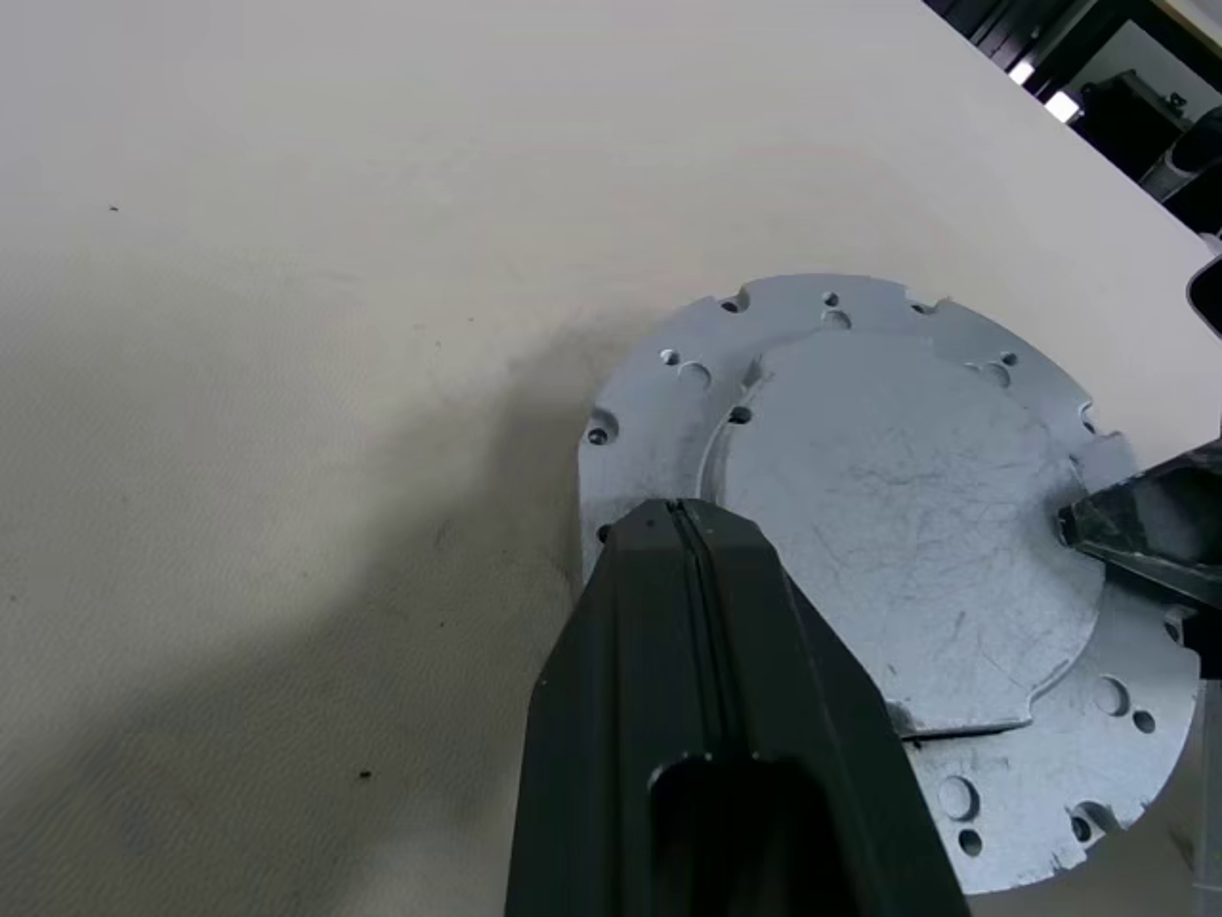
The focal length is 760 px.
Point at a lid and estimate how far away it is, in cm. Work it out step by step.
Location: (896, 518)
Edges: (652, 334), (1176, 762)
Apparent size = sqrt((1176 - 652)^2 + (762 - 334)^2) = 677 px
Actual size: about 9.8 cm
Distance from the camera = focal length * actual size / apparent size = 760 * 9.8 / 677 = 11.0 cm
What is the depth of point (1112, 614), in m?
0.11
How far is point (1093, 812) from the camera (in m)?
0.10
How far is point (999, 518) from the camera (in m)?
0.11
